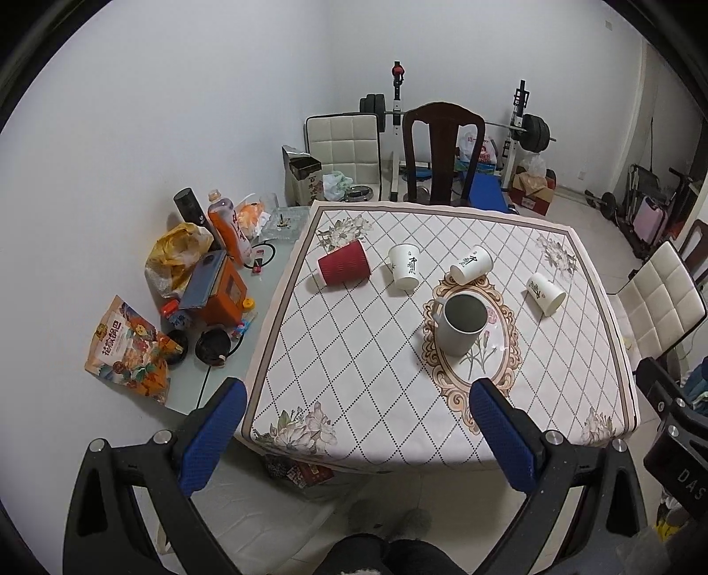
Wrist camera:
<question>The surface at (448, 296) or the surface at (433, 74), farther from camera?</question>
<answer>The surface at (433, 74).</answer>
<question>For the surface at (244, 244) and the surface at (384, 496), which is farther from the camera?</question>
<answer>The surface at (384, 496).</answer>
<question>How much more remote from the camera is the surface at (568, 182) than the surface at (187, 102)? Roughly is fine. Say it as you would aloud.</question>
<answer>One thousand five hundred sixty-four millimetres.</answer>
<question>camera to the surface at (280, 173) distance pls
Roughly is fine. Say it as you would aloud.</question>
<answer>One thousand one hundred twenty-one millimetres.</answer>
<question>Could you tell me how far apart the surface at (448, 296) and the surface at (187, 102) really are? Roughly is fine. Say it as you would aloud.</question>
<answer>Eight hundred forty-one millimetres.</answer>
